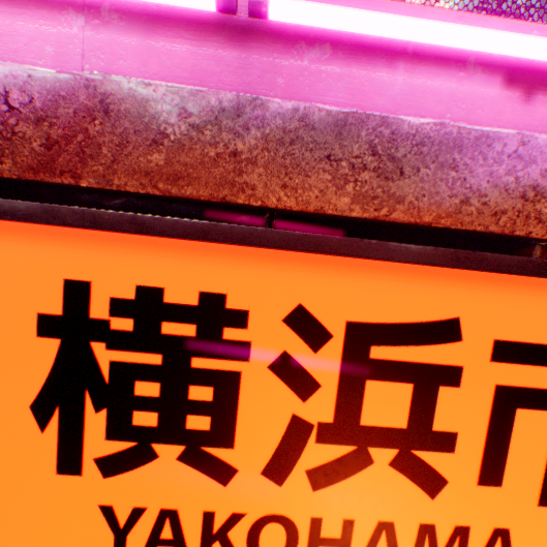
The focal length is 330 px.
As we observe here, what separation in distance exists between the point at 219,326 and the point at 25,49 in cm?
168

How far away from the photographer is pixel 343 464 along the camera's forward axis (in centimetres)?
142

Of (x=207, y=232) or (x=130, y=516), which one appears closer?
(x=207, y=232)

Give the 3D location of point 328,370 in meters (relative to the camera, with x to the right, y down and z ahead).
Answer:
(0.23, 0.41, 1.38)

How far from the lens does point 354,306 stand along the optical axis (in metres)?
1.36

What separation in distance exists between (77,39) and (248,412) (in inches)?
77.0

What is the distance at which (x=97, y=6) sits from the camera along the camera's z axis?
1.66 m

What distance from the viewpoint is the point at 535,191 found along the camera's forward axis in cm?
129

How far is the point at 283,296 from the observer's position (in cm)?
135

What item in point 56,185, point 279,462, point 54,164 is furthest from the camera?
point 279,462

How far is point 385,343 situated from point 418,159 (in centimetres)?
74

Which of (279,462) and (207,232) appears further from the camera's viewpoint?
(279,462)

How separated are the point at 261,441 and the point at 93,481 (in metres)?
0.72

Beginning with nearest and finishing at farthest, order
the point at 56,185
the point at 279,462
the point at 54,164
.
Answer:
the point at 54,164, the point at 56,185, the point at 279,462

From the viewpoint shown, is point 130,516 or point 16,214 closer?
point 16,214

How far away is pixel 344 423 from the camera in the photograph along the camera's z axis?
1406 mm

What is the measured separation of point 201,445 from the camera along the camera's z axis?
4.55 feet

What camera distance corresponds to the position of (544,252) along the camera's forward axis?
4.89 feet

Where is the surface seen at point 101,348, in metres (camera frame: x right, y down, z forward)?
(-0.69, 0.31, 1.33)

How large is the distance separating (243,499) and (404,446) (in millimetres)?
742

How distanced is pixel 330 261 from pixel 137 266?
0.77 metres

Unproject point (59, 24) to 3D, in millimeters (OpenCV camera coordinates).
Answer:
(-1045, -1215, 1657)

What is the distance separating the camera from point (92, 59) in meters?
1.68
